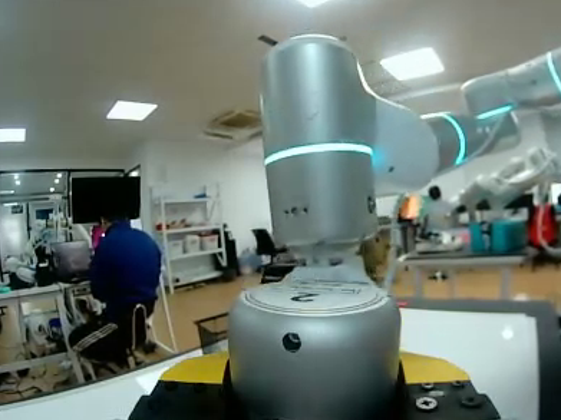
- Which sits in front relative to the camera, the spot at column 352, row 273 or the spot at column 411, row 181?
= spot at column 352, row 273
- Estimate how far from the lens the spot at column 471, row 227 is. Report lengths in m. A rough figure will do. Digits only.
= 1.39
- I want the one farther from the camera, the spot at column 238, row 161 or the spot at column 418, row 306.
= spot at column 238, row 161
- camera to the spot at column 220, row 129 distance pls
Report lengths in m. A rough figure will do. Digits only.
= 4.94
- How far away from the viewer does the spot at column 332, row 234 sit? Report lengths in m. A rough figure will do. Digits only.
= 0.24
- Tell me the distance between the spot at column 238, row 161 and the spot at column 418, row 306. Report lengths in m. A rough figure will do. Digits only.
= 5.51
